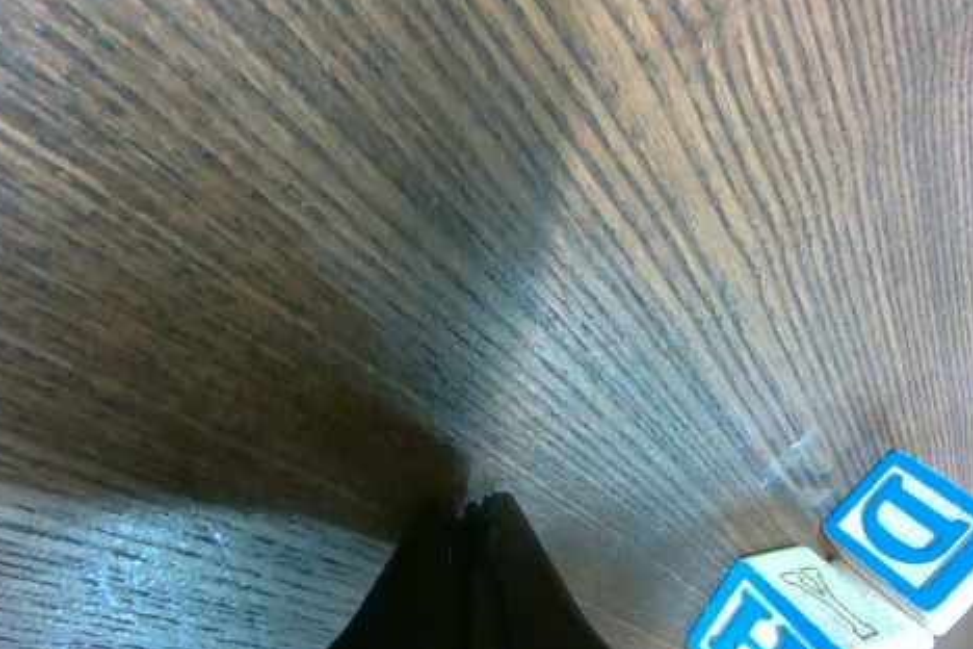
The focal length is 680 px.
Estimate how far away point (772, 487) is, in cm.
15.1
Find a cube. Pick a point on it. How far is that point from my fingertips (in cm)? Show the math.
Where the fingertips would meet: pixel (464, 530), depth: about 9.5 cm
Cube: pixel (913, 531), depth: about 16.6 cm
Ahead = object depth - fingertip depth = 16.6 - 9.5 = 7.1 cm
Right of the fingertips: about 11.1 cm
Down from the fingertips: about 2.6 cm
Straight-line distance = sqrt(ahead^2 + right^2 + down^2) = sqrt(7.1^2 + 11.1^2 + 2.6^2) = 13.4 cm
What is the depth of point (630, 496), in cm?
12.1
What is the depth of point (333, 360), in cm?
7.5
